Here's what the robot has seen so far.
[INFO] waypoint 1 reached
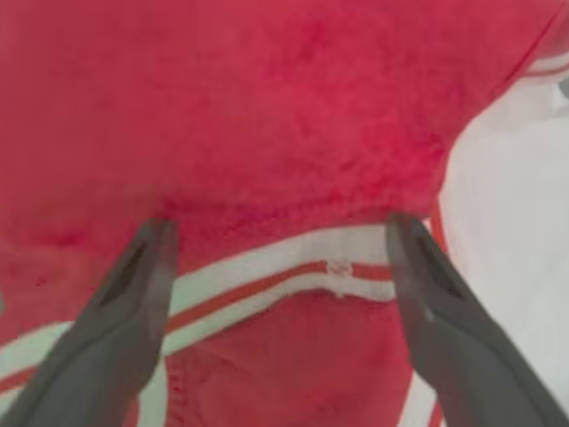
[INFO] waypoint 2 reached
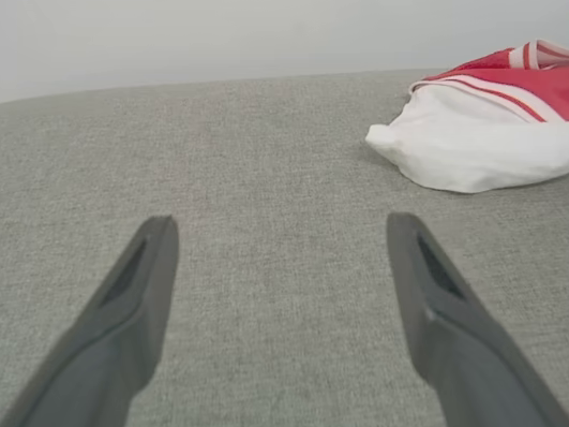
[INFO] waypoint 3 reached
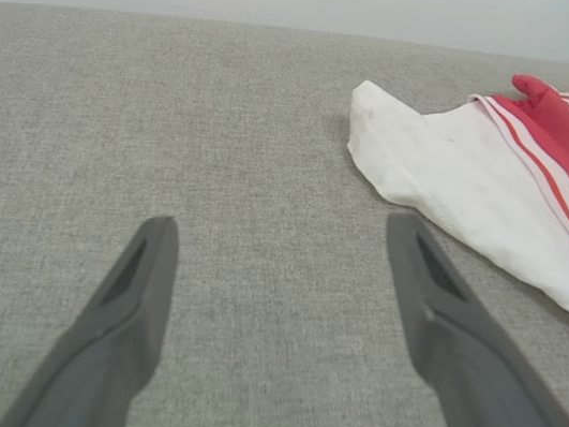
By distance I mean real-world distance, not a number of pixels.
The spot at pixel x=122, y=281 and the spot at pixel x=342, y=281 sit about 130 mm from each other.
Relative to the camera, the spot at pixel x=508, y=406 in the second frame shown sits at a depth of 69 mm.
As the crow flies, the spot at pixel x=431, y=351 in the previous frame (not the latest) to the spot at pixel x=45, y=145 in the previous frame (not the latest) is 304 mm.
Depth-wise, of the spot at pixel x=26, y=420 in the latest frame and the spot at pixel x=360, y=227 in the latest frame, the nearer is the spot at pixel x=26, y=420 in the latest frame.
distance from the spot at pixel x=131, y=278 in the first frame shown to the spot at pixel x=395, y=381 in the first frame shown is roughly 73 mm
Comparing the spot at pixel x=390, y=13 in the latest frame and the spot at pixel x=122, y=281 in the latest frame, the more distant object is the spot at pixel x=390, y=13 in the latest frame.
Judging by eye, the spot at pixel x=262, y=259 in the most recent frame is 212 mm from the camera.
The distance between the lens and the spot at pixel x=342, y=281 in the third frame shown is 210 mm.
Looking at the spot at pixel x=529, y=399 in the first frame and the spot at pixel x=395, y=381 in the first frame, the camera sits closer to the spot at pixel x=529, y=399 in the first frame.
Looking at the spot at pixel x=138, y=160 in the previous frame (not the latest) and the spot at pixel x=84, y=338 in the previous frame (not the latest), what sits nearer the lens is the spot at pixel x=84, y=338 in the previous frame (not the latest).
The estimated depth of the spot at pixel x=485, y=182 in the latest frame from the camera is 230 mm.
